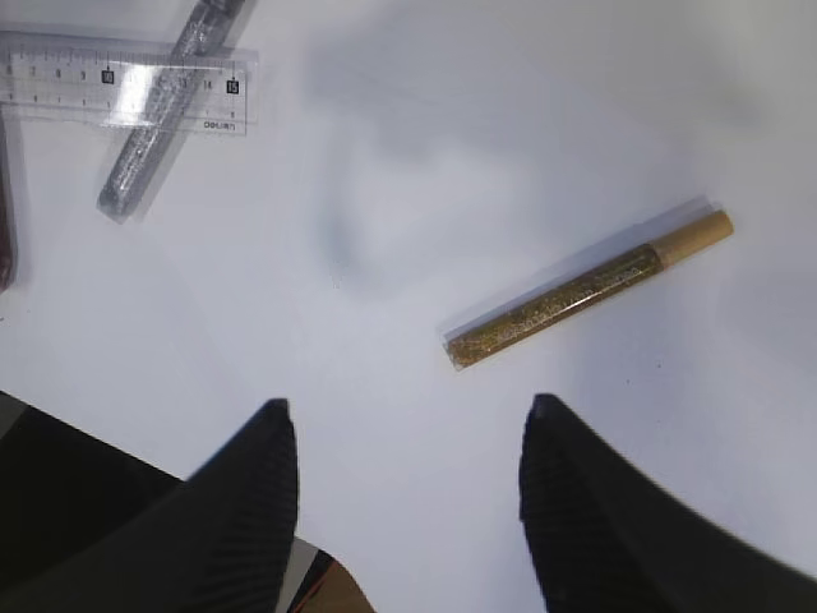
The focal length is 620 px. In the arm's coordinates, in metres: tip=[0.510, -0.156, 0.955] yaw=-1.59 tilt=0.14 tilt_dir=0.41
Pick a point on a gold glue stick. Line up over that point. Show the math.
Gold glue stick: pixel (587, 287)
Where the gripper would land: (418, 230)
Gap right in the image ≈ 0.072 m
Gap up in the image ≈ -0.022 m
Image right, in the arm's axes = (cos(yaw), sin(yaw)) = (cos(-1.59), sin(-1.59)) = (-0.019, -1.000)
Image up, in the arm's axes = (-sin(yaw), cos(yaw)) = (1.000, -0.019)
Move = gap right × image right + gap up × image up = 0.072 × (-0.019, -1.000) + (-0.022) × (1.000, -0.019) = (-0.023, -0.072) m
Goal = tip + move = (0.510, -0.156) + (-0.023, -0.072) = (0.487, -0.228) m
Distance to move = √((-0.023)² + (-0.072)²) = 0.076 m
Already lined up (within 0.02 m)? 0.076 ≥ 0.02, so no
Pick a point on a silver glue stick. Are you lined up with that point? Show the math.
Silver glue stick: pixel (164, 134)
Where the gripper would land: (418, 230)
Gap right in the image ≈ -0.106 m
Gap up in the image ≈ 0.040 m
Image right, in the arm's axes = (cos(yaw), sin(yaw)) = (cos(-1.59), sin(-1.59)) = (-0.019, -1.000)
Image up, in the arm's axes = (-sin(yaw), cos(yaw)) = (1.000, -0.019)
Move = gap right × image right + gap up × image up = -0.106 × (-0.019, -1.000) + 0.040 × (1.000, -0.019) = (0.042, 0.105) m
Goal = tip + move = (0.510, -0.156) + (0.042, 0.105) = (0.552, -0.051) m
Distance to move = √(0.042² + 0.105²) = 0.113 m
Lined up (within 0.02 m)? 0.113 ≥ 0.02, so no
